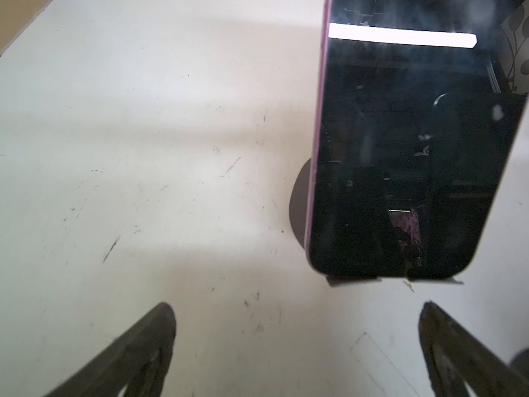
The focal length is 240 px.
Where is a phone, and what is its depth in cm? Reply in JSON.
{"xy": [436, 29], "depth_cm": 7.4}
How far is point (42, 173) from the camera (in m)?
0.16
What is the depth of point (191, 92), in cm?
20.1
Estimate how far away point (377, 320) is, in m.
0.13
